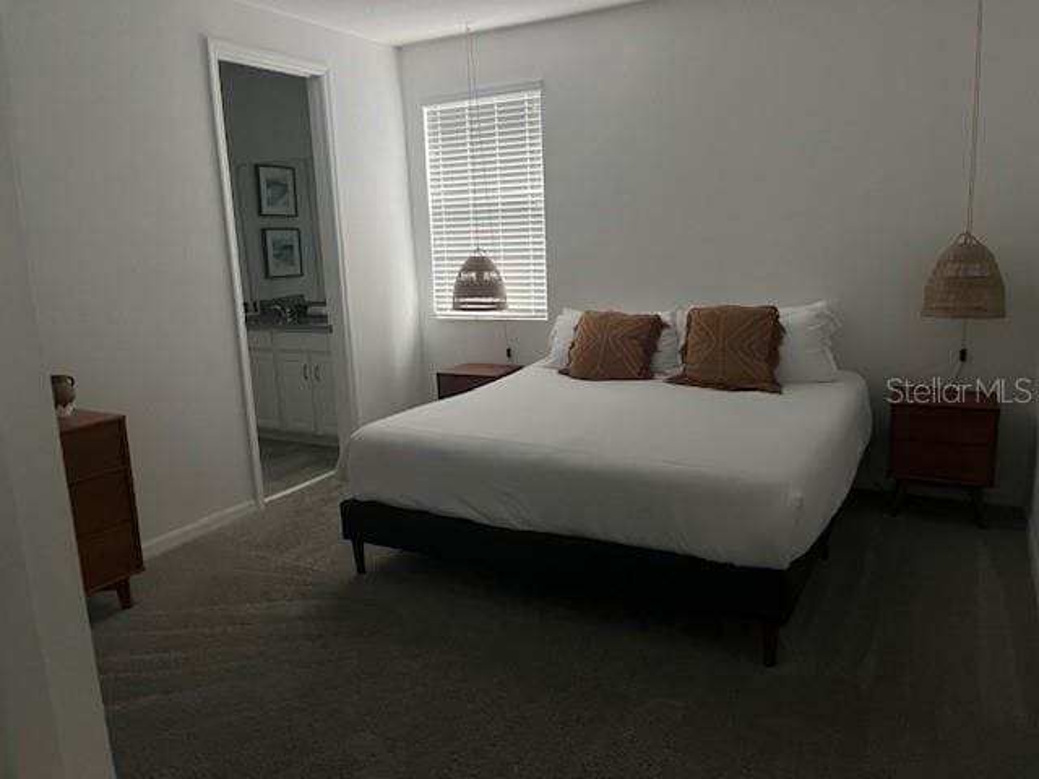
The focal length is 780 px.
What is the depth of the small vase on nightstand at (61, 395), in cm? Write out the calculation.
Edge pixels: (62, 373), (64, 416)
Real size ≈ 16.4 cm
Size in the image = sqrt((64 - 62)^2 + (416 - 373)^2) = 43 px
Distance from the camera = focal length * real size / size in the image = 780 * 16.4 / 43 = 297.5 cm
